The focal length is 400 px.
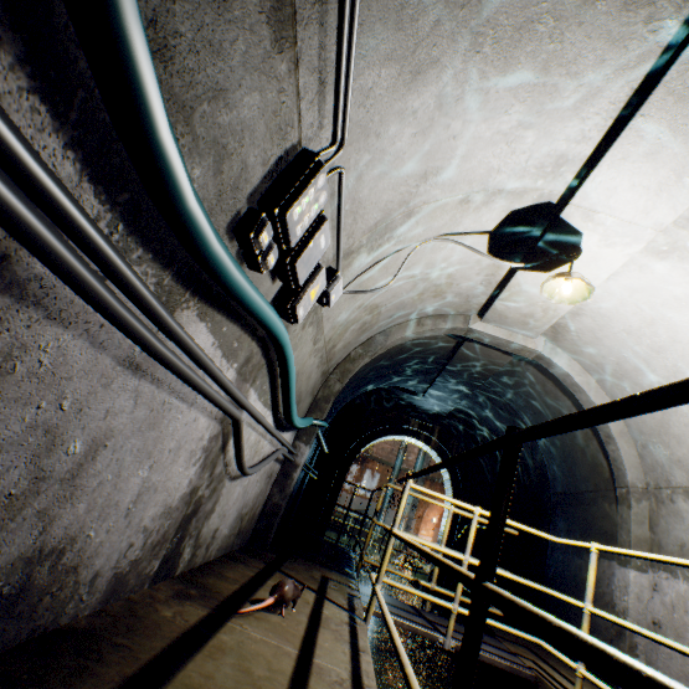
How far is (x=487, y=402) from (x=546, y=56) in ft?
23.3

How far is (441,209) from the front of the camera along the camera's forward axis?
3518 mm

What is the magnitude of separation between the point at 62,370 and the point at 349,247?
7.79ft

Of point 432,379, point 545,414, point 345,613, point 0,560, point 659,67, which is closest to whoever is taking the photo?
point 0,560

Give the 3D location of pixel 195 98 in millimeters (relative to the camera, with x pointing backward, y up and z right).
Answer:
(-1205, 731, -439)

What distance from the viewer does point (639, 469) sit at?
4940 mm

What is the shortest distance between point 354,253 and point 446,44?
1585 mm

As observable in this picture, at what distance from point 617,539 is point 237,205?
590 centimetres

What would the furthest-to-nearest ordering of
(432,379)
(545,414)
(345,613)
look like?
(432,379) → (545,414) → (345,613)

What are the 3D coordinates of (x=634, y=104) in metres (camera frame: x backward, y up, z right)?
(-2.63, 1.65, 2.01)

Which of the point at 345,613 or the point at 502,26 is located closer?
the point at 502,26

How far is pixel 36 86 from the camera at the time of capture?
2.60 feet

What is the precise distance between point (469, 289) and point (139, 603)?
453cm

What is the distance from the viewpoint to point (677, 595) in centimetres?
406

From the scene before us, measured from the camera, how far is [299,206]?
193 cm

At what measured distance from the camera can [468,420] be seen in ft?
32.9

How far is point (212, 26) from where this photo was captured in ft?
3.73

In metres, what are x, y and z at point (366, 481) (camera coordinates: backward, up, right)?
(-25.83, -8.88, 1.52)

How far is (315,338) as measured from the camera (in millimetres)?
3950

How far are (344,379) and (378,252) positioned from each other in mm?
2204

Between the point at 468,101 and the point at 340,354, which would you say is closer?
the point at 468,101

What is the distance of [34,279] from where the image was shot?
96 cm
